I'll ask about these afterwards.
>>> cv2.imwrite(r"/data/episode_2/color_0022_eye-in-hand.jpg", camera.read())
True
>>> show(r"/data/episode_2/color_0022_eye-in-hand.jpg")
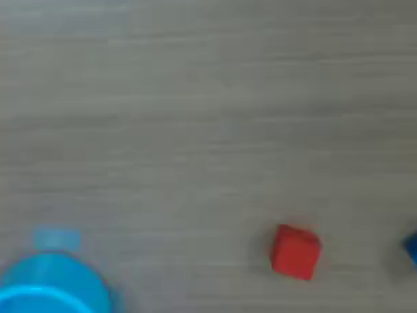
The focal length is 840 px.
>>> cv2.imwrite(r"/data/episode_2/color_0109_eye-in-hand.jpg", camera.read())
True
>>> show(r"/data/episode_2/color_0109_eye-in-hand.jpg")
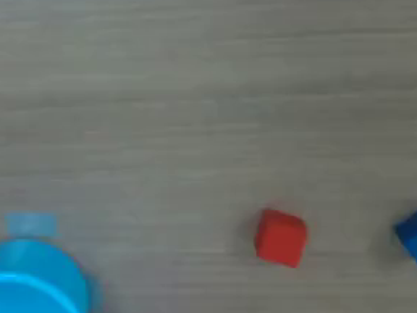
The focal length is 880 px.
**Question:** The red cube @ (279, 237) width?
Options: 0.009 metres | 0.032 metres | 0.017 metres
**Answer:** 0.032 metres

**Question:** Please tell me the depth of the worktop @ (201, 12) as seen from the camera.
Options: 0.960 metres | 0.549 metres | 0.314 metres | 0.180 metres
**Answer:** 0.549 metres

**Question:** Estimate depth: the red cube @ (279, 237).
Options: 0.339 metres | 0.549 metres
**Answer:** 0.549 metres

